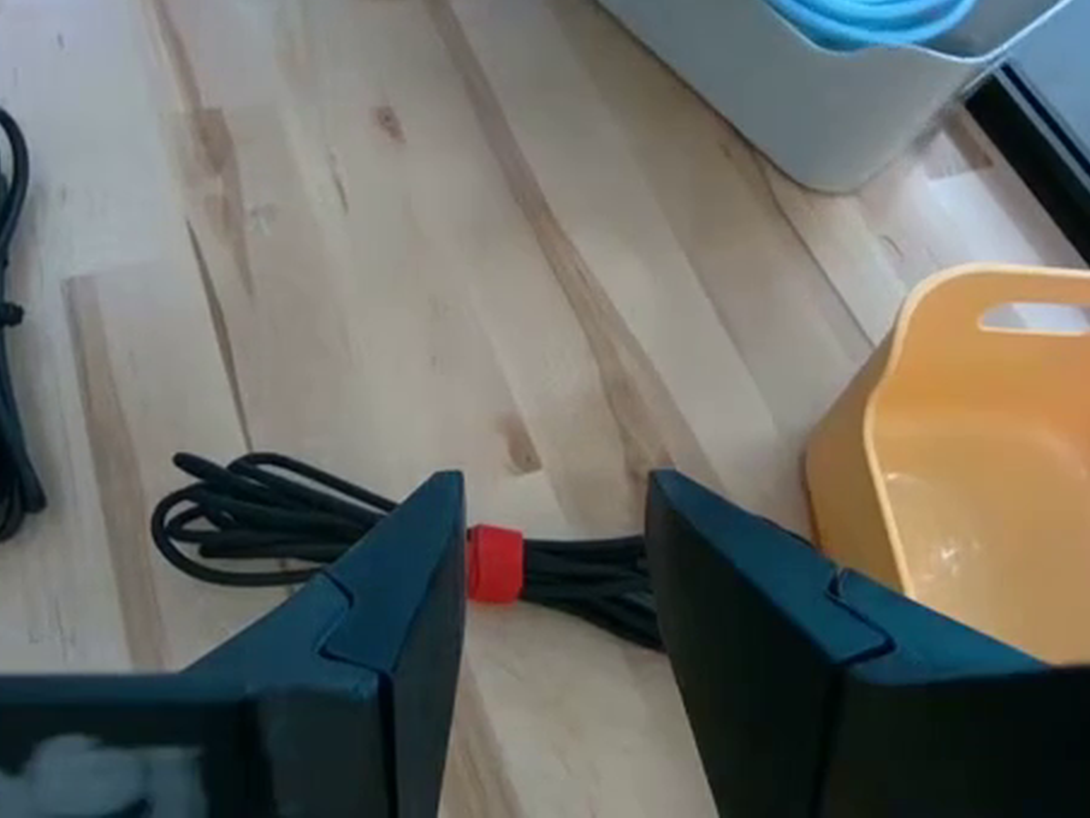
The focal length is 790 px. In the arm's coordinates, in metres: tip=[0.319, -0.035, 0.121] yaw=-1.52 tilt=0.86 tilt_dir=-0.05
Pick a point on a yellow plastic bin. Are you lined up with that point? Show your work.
Yellow plastic bin: at (1035, 455)
Going straight down, the gripper lands at: (481, 659)
Error right in the image: about 0.205 m
Error up in the image: about 0.076 m
Image right, in the arm's axes = (cos(yaw), sin(yaw)) = (cos(-1.52), sin(-1.52)) = (0.051, -0.999)
Image up, in the arm's axes = (-sin(yaw), cos(yaw)) = (0.999, 0.051)
Move = error right * image right + error up * image up = 0.205 * (0.051, -0.999) + 0.076 * (0.999, 0.051) = (0.086, -0.201) m
Target = tip + move = (0.319, -0.035) + (0.086, -0.201) = (0.405, -0.236) m
Length of the move = sqrt(0.086^2 + (-0.201)^2) = 0.219 m
Lined up (within 0.02 m)? 0.219 >= 0.02, so no
